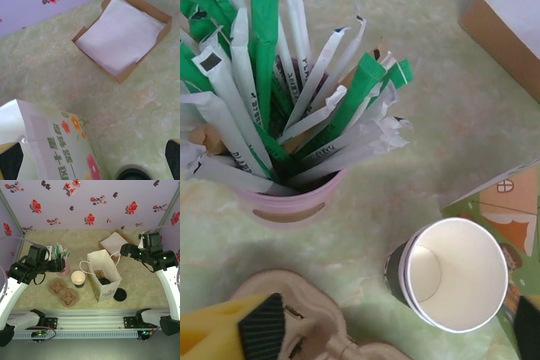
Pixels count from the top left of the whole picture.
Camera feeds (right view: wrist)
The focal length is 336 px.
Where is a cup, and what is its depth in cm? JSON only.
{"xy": [455, 275], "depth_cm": 34.6}
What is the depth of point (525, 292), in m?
0.320
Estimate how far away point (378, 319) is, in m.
0.360
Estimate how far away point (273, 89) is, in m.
0.237
